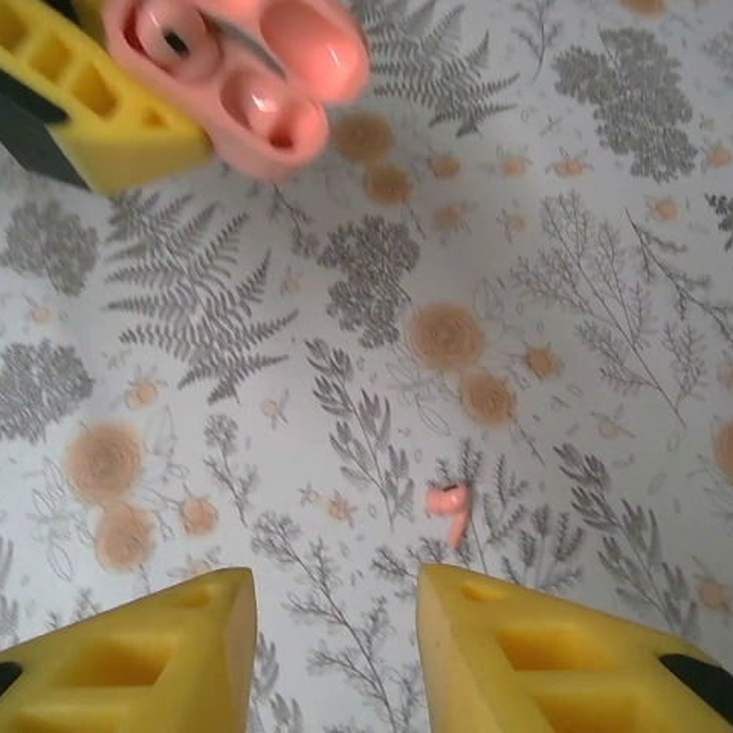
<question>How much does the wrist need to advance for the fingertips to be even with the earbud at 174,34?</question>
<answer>Around 8.7 centimetres forward.</answer>
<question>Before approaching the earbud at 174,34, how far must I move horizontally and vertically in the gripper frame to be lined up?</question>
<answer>Move 3.6 centimetres to the left and 8.3 centimetres up.</answer>
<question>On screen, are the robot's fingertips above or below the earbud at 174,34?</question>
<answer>In the image, the robot's fingertips are below the earbud at 174,34.</answer>
